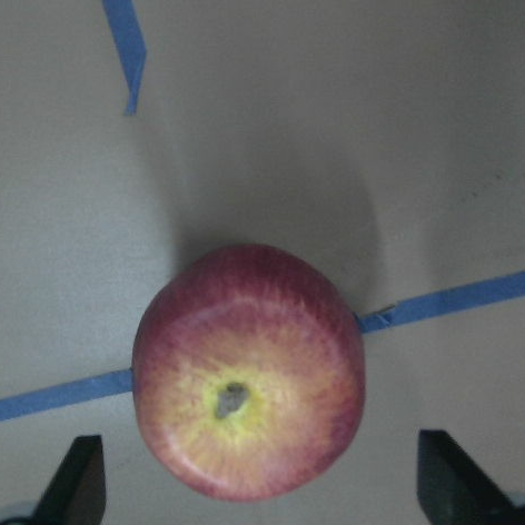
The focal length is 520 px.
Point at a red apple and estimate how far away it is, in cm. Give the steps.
Pixel: (250, 366)
Edges: (134, 377), (363, 368)
Size in pixels = √((363 - 134)² + (377 - 368)²) = 229 px
Physical size ≈ 6.7 cm
Distance from the camera = focal length × physical size / size in pixels = 520 × 6.7 / 229 = 15.2 cm
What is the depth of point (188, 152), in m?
0.19
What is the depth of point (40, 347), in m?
0.21
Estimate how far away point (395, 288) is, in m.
0.20
